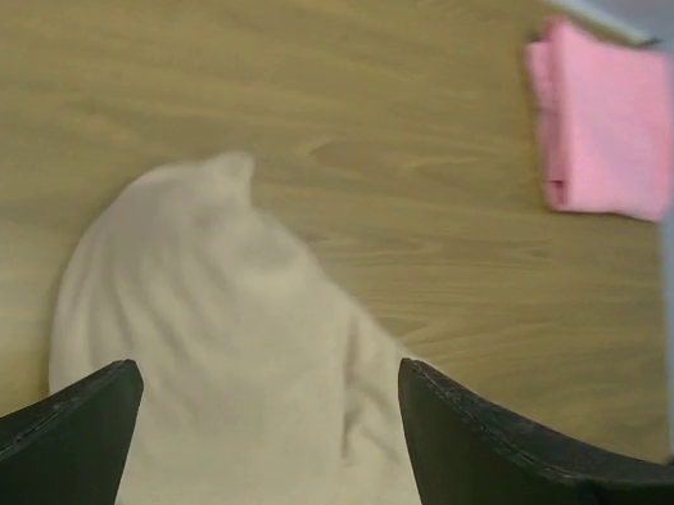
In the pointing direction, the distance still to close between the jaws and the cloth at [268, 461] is 74 millimeters.
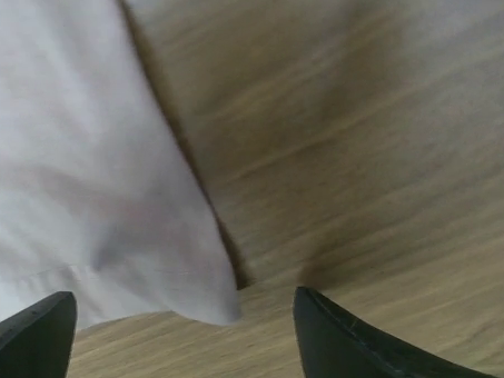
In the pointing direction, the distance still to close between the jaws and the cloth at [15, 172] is 30 millimeters.
